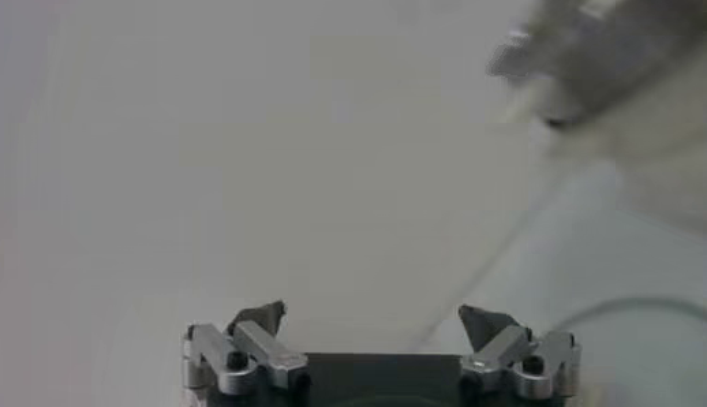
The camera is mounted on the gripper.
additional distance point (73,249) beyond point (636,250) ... 0.263 meters.
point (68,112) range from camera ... 0.664 meters.
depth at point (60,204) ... 0.686 meters.
